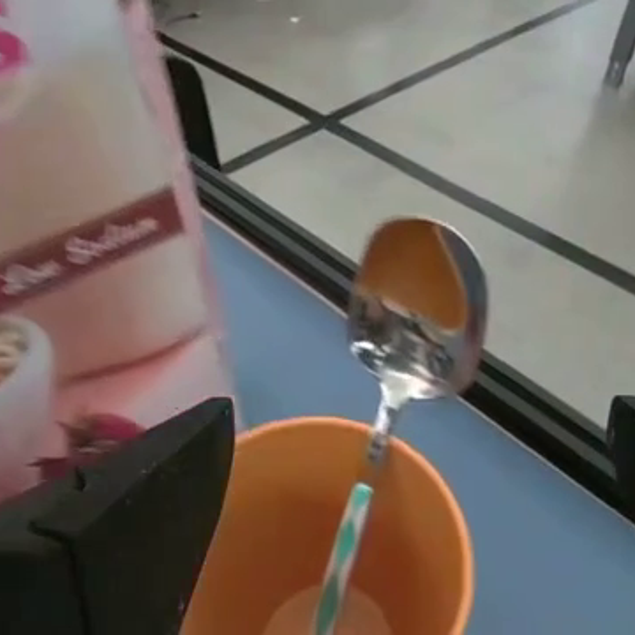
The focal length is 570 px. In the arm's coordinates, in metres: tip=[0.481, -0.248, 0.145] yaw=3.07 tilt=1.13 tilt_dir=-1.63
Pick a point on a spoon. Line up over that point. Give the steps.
Spoon: pixel (411, 327)
Where the gripper would land: (410, 550)
Error right in the picture ≈ 0.001 m
Error up in the picture ≈ 0.033 m
Picture right, in the arm's axes = (cos(yaw), sin(yaw)) = (cos(3.07), sin(3.07)) = (-0.997, 0.072)
Picture up, in the arm's axes = (-sin(yaw), cos(yaw)) = (-0.072, -0.997)
Move = error right · picture right + error up · picture up = 0.001 · (-0.997, 0.072) + 0.033 · (-0.072, -0.997) = (-0.003, -0.033) m
New position = tip + move = (0.481, -0.248) + (-0.003, -0.033) = (0.478, -0.281) m
Length of the move = √((-0.003)² + (-0.033)²) = 0.033 m
Lined up to begin with (within 0.02 m)? 0.033 ≥ 0.02, so no
